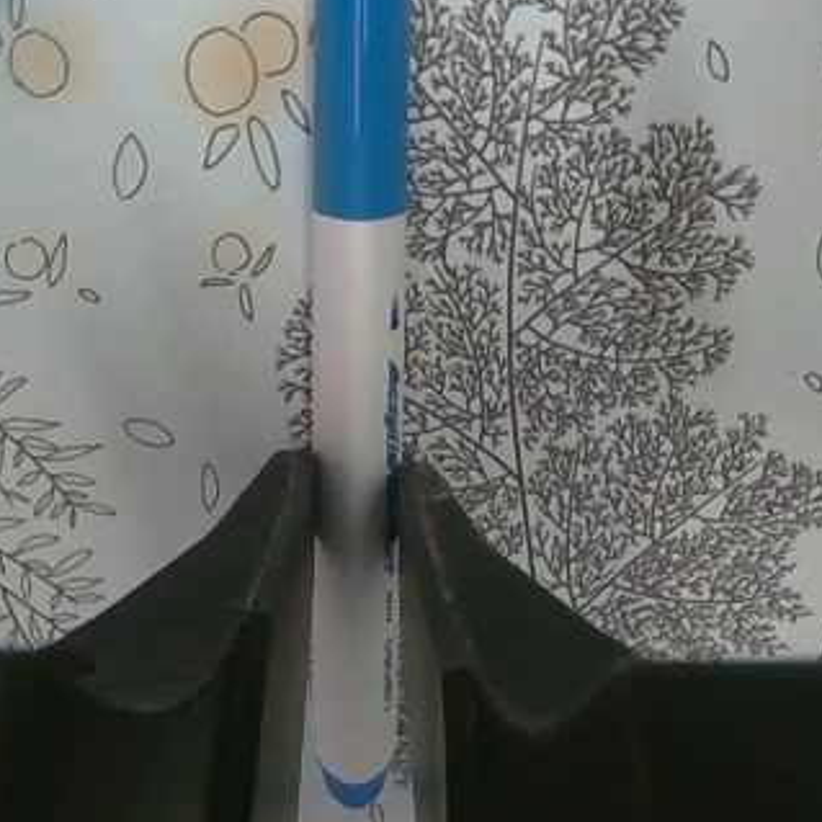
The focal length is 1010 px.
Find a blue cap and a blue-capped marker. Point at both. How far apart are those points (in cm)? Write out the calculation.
Blue cap: at (359, 9), depth ≈ 12.4 cm
Blue-capped marker: at (359, 235), depth ≈ 13.3 cm
Difference in the image plane ≈ 2.7 cm
Depth difference = 13.3 - 12.4 = 0.9 cm
Total distance = √(difference in the image plane² + depth difference²) = √(2.7² + 0.9²) = 2.8 cm
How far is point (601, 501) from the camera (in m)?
0.156
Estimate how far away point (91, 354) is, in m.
0.145
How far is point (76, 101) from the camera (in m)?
0.135
